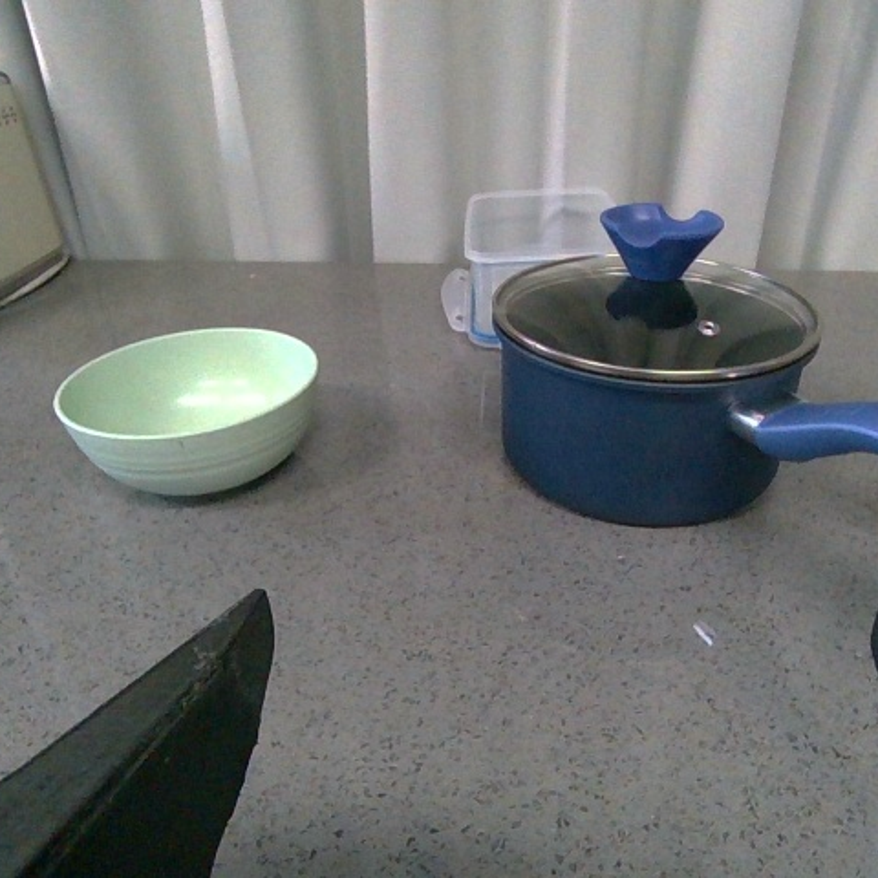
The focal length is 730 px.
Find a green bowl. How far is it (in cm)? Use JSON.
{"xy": [183, 412], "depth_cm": 42.9}
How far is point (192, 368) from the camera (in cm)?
43.6
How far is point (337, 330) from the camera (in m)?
0.588
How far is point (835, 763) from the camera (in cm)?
24.8
